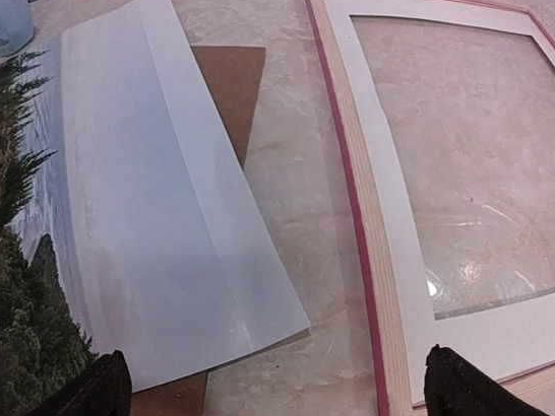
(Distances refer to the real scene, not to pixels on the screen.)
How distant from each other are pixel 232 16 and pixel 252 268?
273mm

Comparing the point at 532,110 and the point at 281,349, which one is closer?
the point at 281,349

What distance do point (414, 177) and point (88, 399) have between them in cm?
24.8

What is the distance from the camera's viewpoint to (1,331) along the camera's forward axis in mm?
196

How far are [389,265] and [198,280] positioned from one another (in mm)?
121

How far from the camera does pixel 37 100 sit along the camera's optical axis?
0.293m

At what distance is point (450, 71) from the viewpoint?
1.024 ft

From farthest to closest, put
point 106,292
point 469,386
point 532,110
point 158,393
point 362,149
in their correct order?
point 532,110 > point 362,149 > point 106,292 > point 158,393 > point 469,386

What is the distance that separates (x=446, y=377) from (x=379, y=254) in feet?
0.458

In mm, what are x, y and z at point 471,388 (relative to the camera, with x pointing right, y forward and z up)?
(46, 69, -43)

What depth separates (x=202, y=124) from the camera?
275 mm

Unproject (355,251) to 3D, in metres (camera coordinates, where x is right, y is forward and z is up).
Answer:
(0.051, 0.233, -0.029)

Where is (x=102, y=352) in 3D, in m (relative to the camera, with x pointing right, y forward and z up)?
(-0.110, 0.196, -0.092)

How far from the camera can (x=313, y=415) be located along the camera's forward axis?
187 mm

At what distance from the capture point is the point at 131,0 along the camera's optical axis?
0.372 m

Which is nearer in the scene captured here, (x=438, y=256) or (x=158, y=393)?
(x=158, y=393)

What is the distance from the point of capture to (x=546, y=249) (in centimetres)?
23.0

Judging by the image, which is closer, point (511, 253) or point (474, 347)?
point (474, 347)

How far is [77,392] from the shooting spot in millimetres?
69

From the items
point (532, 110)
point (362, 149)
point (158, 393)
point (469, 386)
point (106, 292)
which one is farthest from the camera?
point (532, 110)

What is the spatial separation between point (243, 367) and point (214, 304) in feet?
0.140

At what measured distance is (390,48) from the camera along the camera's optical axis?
0.323m

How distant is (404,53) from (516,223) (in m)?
0.196
